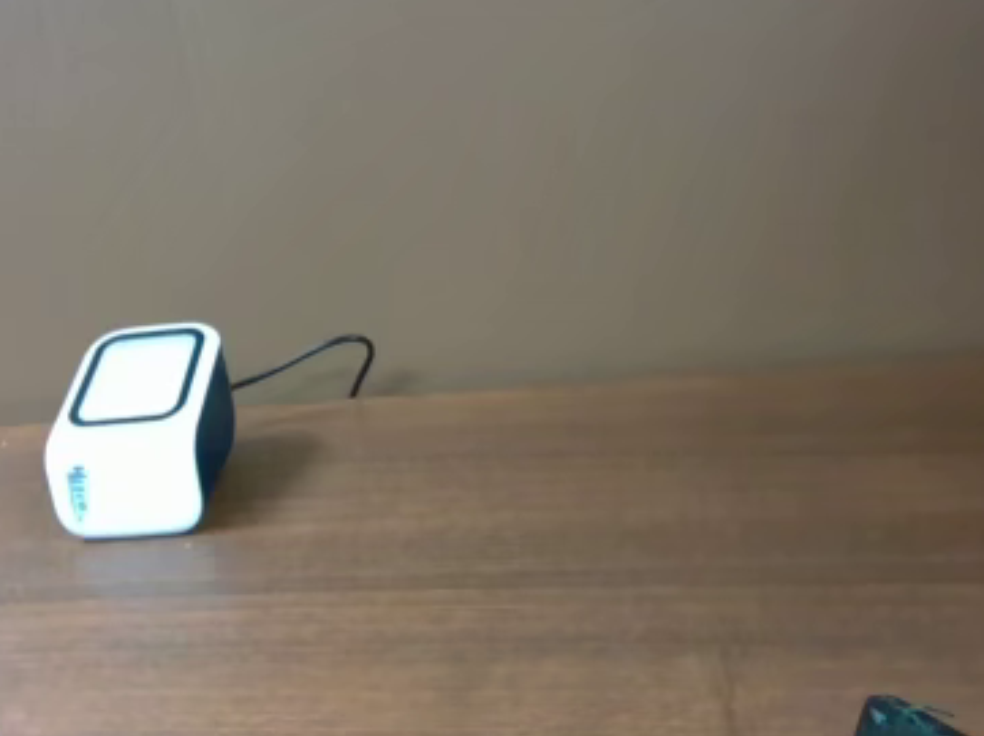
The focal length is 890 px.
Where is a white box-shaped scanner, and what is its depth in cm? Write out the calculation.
Position in the image: (139, 444)
Edge pixels: (53, 430), (232, 430)
Span in the image = 232 - 53 = 179 px
True span: about 10.1 cm
Distance from the camera = focal length * true span / span in the image = 890 * 10.1 / 179 = 50.2 cm
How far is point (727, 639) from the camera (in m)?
0.37
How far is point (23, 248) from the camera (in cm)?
64.1
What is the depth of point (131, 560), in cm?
48.5
